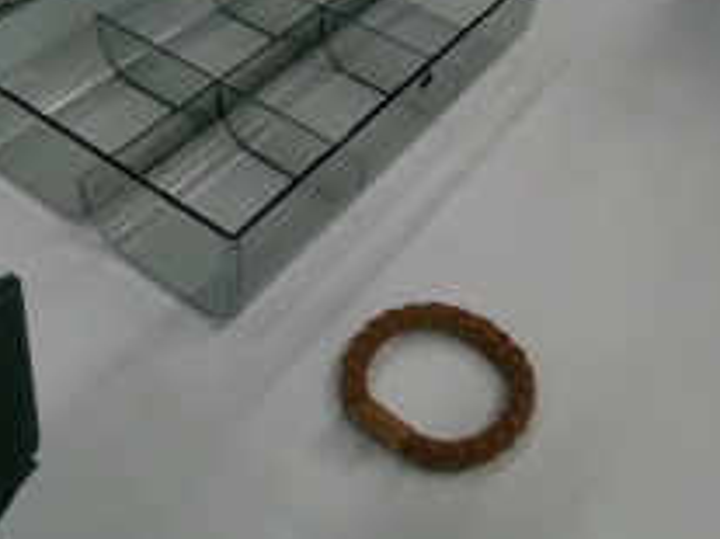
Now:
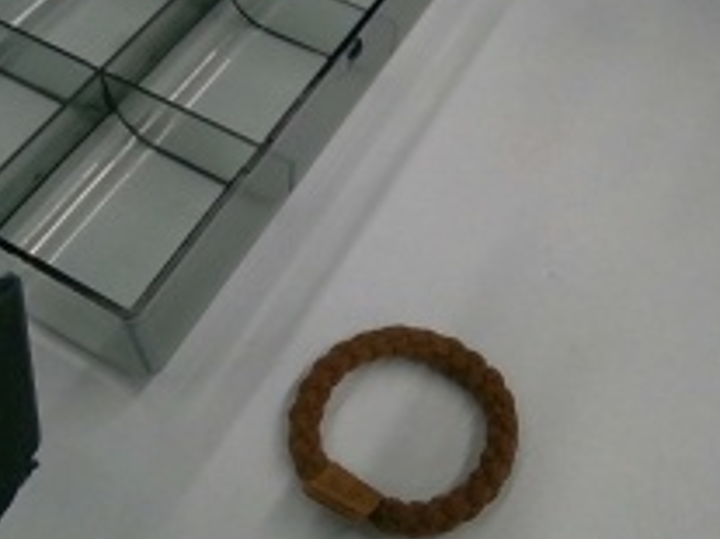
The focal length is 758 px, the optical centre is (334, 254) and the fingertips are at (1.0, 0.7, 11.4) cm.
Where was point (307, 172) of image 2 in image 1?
[372, 185]
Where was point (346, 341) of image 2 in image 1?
[396, 308]
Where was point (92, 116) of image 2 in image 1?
[200, 122]
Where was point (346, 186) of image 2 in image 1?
[405, 198]
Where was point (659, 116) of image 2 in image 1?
[677, 174]
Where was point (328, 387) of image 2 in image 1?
[377, 343]
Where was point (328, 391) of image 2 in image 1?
[377, 346]
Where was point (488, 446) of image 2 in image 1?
[508, 405]
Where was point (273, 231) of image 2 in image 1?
[339, 225]
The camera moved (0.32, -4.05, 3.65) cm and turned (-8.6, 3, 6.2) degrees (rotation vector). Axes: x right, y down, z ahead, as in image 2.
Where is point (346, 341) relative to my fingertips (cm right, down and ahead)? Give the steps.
In image 1: (396, 308)
Lens distortion: small
Corrected for the turn = (396, 308) rotated by (8.6, -3, -6.2) degrees = (356, 189)
Shift in y = 189 - 341 = -152 px
Pixels from centre = 189 - 254 = -65 px
Depth = (focal length * move down - pixels from centre * move ahead) / shift = (758 * (-4.05) - (-65) * 3.65) / (-152) = (-3069.9 - (-237.25)) / (-152) = -2832.65 / (-152) = 18.6 cm
Right of the camera = (x - centre x) * depth / focal length = (346 - 334) * 18.6 / 758 = 0.3 cm
Down from the camera = (y - centre y) * depth / focal length = (341 - 254) * 18.6 / 758 = 2.1 cm
Offset = (right, down, depth) - fingertips = (0.3, 2.1, 18.6) - (1.0, 0.7, 11.4) = (-0.7, 1.4, 7.2) cm
Between the fingers? no
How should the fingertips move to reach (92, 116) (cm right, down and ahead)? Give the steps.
In image 1: (200, 122)
Lens distortion: small
Corrected for the turn = (200, 122) rotated by (8.6, -3, -6.2) degrees = (132, 17)
Shift in y = 17 - 116 = -99 px
Pixels from centre = 17 - 254 = -237 px
Depth = (focal length * move down - pixels from centre * move ahead) / shift = (758 * (-4.05) - (-237) * 3.65) / (-99) = (-3069.9 - (-865.05)) / (-99) = -2204.85 / (-99) = 22.3 cm
Right of the camera = (x - centre x) * depth / focal length = (92 - 334) * 22.3 / 758 = -7.1 cm
Down from the camera = (y - centre y) * depth / focal length = (116 - 254) * 22.3 / 758 = -4.1 cm
Offset = (right, down, depth) - fingertips = (-7.1, -4.1, 22.3) - (1.0, 0.7, 11.4) = (-8.1, -4.8, 10.9) cm
Between the fingers? no
